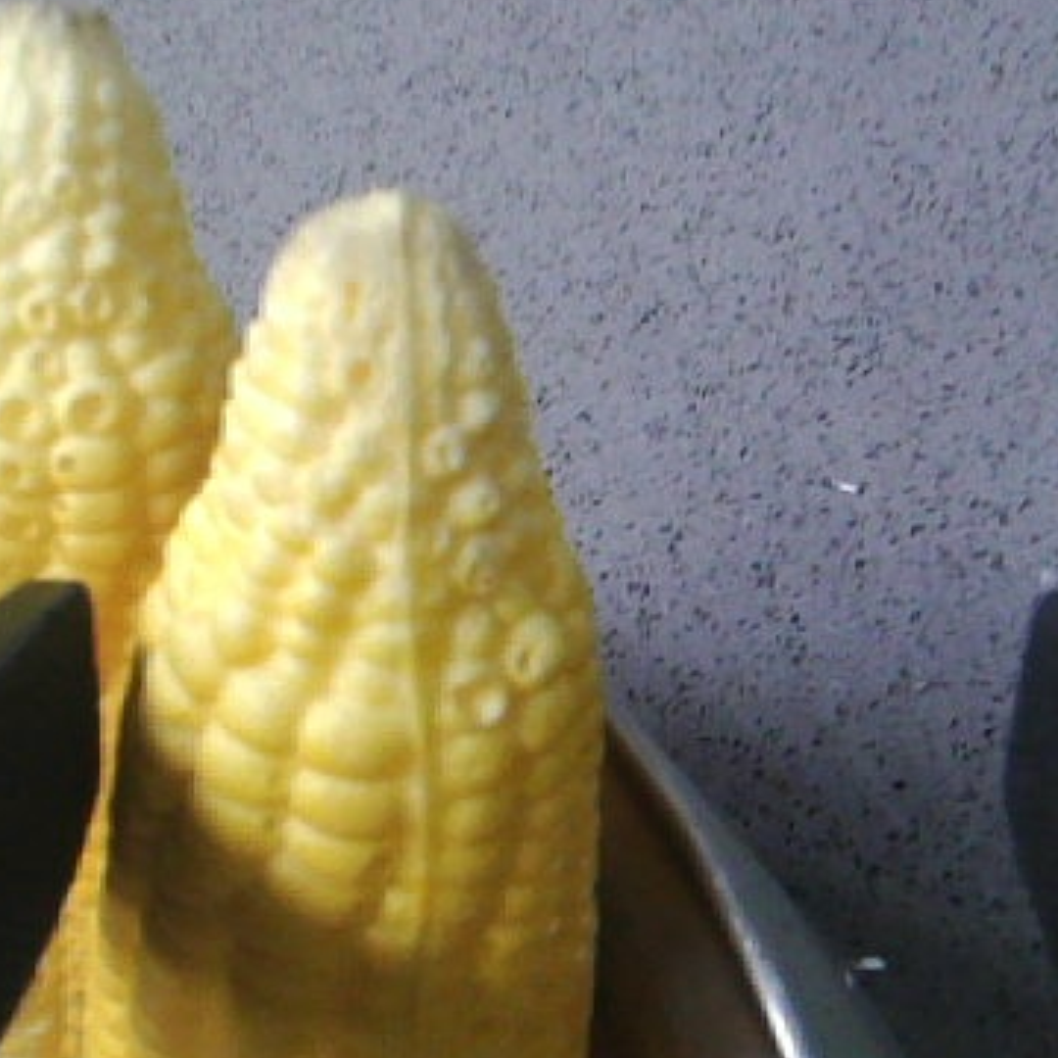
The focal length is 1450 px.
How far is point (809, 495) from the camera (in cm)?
30.9
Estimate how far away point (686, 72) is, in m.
0.393
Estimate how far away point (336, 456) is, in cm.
10.2
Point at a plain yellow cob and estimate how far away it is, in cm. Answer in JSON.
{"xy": [351, 891], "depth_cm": 10.8}
